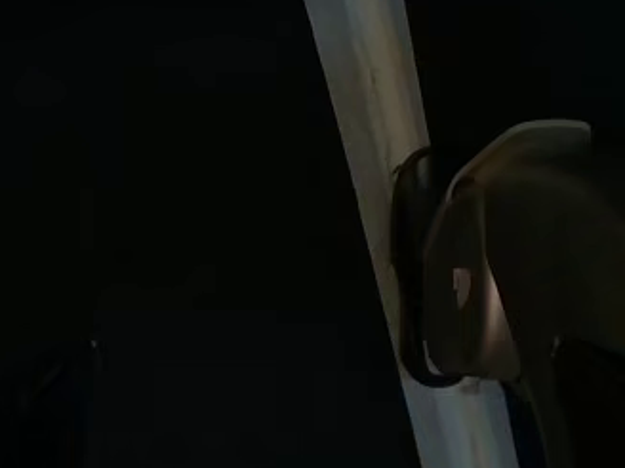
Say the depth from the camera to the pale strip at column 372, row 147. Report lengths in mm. Depth: 543 millimeters.
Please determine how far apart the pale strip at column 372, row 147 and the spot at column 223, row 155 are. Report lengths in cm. 10.3 centimeters
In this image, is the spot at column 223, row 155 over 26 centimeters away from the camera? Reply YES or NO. YES
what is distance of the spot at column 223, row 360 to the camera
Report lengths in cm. Around 55.9 centimeters.
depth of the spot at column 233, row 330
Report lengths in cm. It's roughly 55.5 centimeters from the lens.
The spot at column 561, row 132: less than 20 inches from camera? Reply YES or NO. YES
